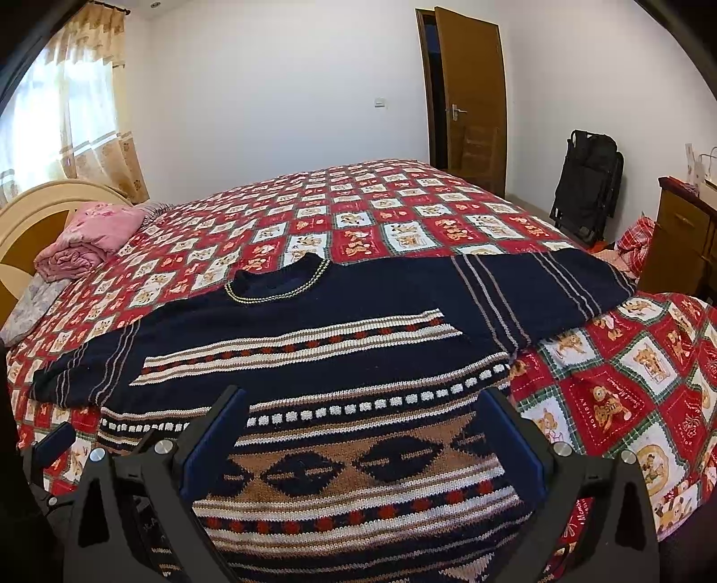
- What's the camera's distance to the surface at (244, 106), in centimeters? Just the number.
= 157.0
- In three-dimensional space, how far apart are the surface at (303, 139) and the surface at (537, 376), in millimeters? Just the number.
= 2272
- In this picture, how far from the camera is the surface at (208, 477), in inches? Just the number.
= 2.7
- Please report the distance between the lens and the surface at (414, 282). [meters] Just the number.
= 0.341
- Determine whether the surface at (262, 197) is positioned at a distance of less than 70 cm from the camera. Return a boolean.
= false
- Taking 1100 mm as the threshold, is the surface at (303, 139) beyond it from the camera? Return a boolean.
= true
